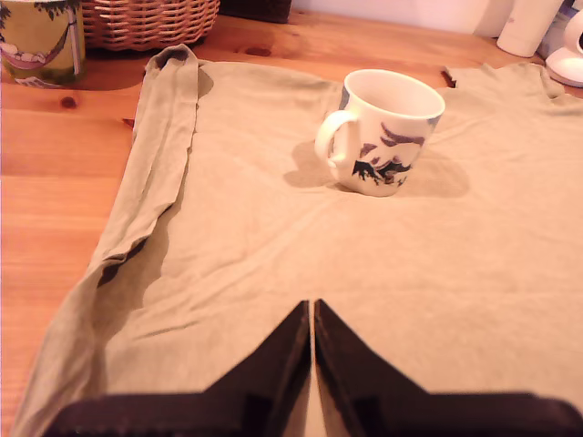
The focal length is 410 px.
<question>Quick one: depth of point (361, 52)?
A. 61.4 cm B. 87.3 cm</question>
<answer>A. 61.4 cm</answer>
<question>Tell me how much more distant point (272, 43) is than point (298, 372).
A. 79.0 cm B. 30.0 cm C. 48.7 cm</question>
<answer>C. 48.7 cm</answer>
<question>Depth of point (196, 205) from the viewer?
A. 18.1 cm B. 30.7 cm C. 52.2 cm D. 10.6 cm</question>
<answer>B. 30.7 cm</answer>
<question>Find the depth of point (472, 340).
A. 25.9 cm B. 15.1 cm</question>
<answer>A. 25.9 cm</answer>
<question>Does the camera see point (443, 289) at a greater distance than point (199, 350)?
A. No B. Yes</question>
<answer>B. Yes</answer>
